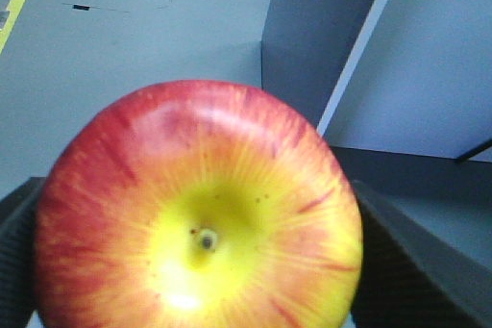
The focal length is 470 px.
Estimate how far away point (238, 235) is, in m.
0.100
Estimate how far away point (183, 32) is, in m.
1.869
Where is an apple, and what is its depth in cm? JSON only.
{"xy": [198, 215], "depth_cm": 10.1}
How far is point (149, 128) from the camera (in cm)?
10.3
